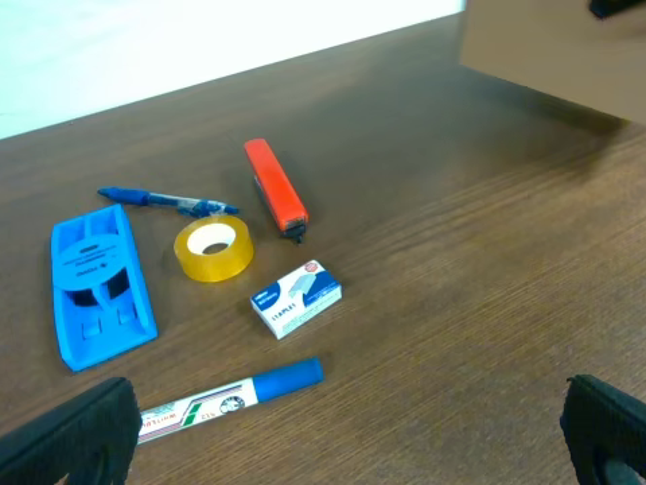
Length of the straight line joining the spot at pixel [284, 147] and the spot at pixel [11, 243]?
(1) 16 inches
(2) 25 inches
(3) 10 inches
(3) 10 inches

Is the spot at pixel [287, 216] nearer than 9 inches to the camera or not?
(1) No
(2) Yes
(1) No

is the spot at pixel [557, 302] nearer to camera compared to the spot at pixel [439, 411]
(1) Yes
(2) No
(2) No

Give the depth of the spot at pixel [15, 404] relative to the camera.
(1) 11 inches
(2) 6 inches
(1) 11 inches

Okay, the spot at pixel [284, 147] versus the spot at pixel [559, 76]: which one's closer to the camera?
(1) the spot at pixel [284, 147]
(2) the spot at pixel [559, 76]
(2) the spot at pixel [559, 76]

How far away from the viewer does the spot at pixel [11, 243] sit?
(1) 15 inches
(2) 8 inches
(1) 15 inches

dist the spot at pixel [557, 302] to the spot at pixel [439, 411]?
(1) 4 inches
(2) 8 inches
(1) 4 inches

How distant is the spot at pixel [559, 76] from the spot at pixel [15, 404]?
(1) 28 inches
(2) 17 inches
(3) 73 inches
(4) 45 inches
(2) 17 inches

